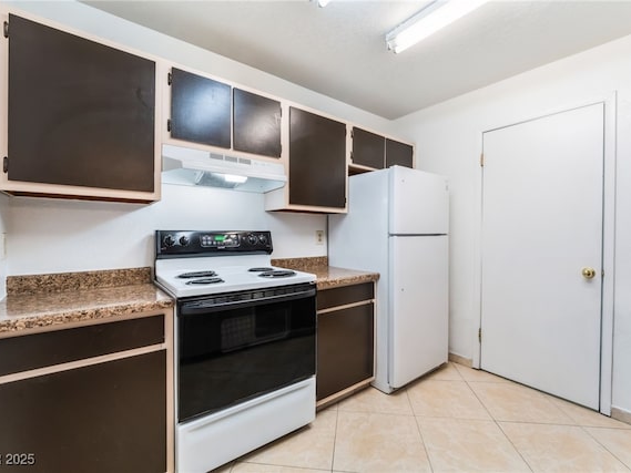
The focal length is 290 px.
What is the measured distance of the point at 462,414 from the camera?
194 centimetres

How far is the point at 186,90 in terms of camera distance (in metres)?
1.71

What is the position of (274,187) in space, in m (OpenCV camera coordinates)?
(-0.29, -0.35, 2.13)

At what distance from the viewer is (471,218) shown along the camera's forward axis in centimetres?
263

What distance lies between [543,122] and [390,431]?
2478 millimetres

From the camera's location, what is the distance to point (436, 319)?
247cm

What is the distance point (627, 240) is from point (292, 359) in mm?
2260

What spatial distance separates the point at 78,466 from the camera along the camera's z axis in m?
1.22

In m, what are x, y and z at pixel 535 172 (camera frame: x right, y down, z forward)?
(1.73, -0.50, 2.23)

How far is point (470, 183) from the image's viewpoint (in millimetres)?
2639

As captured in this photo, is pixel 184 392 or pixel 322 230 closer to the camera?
pixel 184 392

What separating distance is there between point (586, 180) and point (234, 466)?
285 centimetres

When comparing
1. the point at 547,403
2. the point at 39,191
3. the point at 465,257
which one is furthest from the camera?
the point at 465,257

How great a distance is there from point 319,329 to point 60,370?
4.23 feet

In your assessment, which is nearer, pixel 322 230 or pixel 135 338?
pixel 135 338

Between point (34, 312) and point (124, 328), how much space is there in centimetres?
30

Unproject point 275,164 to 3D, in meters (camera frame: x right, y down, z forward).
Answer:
(-0.26, -0.47, 1.94)

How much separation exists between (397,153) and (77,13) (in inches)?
98.7

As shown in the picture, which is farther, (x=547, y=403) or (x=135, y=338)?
(x=547, y=403)

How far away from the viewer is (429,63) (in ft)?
7.14

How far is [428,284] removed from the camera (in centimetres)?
239

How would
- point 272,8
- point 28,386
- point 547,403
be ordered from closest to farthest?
1. point 28,386
2. point 272,8
3. point 547,403

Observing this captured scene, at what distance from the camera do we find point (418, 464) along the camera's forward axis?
1.52 meters
